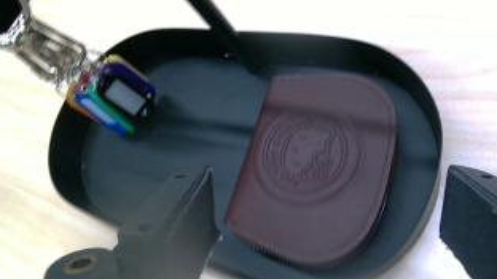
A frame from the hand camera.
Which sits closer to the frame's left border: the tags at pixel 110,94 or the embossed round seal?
the tags
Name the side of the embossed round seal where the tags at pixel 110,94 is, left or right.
left
